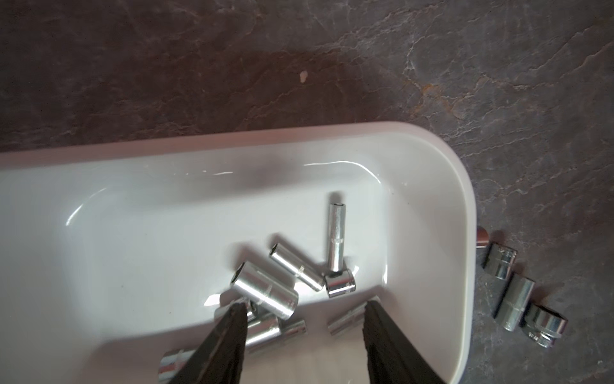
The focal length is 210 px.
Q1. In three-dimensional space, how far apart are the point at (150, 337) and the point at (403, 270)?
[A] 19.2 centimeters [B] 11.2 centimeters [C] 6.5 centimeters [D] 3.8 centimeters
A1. [A]

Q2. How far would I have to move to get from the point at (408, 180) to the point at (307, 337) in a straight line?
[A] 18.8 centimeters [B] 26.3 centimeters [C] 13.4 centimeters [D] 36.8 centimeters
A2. [C]

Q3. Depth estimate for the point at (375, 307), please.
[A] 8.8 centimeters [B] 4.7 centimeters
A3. [A]

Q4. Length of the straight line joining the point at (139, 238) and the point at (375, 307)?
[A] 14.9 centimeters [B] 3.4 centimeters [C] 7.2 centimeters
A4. [A]

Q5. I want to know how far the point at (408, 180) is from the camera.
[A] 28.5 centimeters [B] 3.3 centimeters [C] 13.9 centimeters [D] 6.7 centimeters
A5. [C]

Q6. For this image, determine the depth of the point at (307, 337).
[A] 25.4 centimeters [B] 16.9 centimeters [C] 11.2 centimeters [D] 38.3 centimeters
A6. [B]

